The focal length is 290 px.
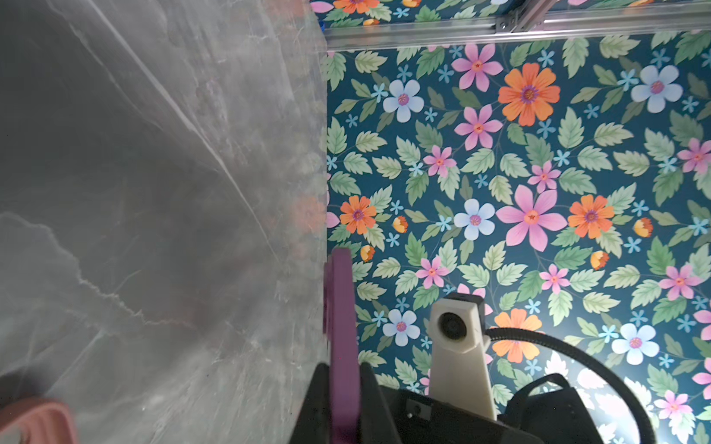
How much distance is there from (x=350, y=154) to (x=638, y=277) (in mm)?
660

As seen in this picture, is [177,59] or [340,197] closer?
[177,59]

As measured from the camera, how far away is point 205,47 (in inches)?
7.70

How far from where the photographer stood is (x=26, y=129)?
98 mm

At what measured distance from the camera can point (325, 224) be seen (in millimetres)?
621

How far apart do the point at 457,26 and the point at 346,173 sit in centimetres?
36.4

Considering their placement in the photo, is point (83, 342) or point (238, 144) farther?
point (238, 144)

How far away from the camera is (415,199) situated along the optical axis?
663 millimetres

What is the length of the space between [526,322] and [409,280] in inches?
10.74

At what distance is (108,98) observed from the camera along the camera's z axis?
12.8 cm

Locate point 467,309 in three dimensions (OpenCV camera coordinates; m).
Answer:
(0.079, 0.058, 0.208)

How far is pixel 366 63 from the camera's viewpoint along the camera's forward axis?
0.636m

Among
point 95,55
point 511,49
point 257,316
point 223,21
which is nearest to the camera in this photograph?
point 95,55

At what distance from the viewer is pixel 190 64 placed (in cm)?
18.2

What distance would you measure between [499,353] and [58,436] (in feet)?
2.475

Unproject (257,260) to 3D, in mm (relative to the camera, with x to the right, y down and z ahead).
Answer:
(-101, 36, 292)

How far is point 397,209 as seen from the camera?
67.1 cm
